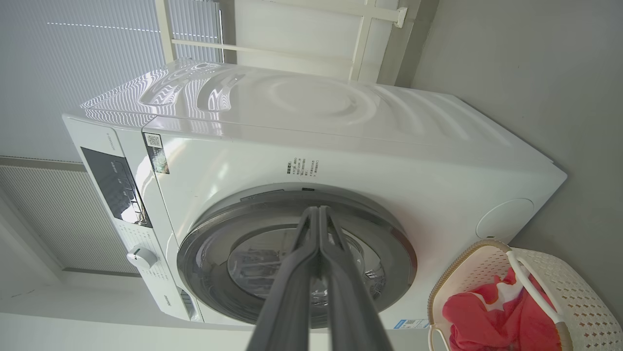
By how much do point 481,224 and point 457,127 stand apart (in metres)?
0.19

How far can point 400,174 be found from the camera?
37.7 cm

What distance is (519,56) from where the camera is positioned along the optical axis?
20.75 inches

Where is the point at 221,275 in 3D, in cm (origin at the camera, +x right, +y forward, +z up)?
(-19.2, 51.8, -21.9)

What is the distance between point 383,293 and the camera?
52.9 centimetres

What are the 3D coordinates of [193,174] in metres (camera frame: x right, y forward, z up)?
(-0.189, 0.386, 0.001)

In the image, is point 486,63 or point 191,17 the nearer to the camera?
point 486,63

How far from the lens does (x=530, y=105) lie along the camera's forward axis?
1.611ft

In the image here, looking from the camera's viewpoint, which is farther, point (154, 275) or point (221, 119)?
point (154, 275)

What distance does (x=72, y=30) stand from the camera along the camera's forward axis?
103.9 centimetres

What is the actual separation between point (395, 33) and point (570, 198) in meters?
0.94

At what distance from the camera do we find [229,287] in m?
0.55

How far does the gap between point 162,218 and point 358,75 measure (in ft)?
3.41

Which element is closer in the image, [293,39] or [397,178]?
[397,178]

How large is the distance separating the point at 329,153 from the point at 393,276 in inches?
12.15

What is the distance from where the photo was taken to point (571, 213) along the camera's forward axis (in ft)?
1.29

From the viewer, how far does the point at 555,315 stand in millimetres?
276

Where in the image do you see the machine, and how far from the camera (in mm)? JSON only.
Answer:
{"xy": [340, 146], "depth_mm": 365}
